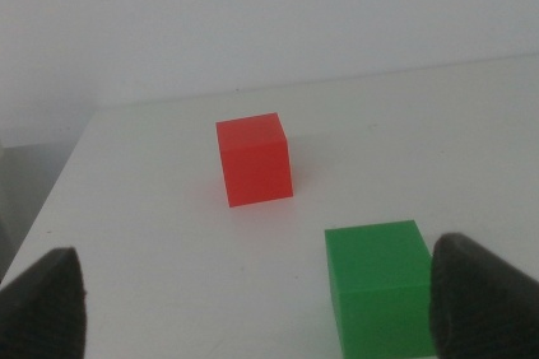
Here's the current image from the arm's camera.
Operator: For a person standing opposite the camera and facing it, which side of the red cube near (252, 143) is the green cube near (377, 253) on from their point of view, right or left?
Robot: Left.
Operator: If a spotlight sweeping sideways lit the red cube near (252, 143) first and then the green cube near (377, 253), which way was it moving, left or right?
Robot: Right.
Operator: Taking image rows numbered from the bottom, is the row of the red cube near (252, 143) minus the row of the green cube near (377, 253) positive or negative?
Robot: Positive.
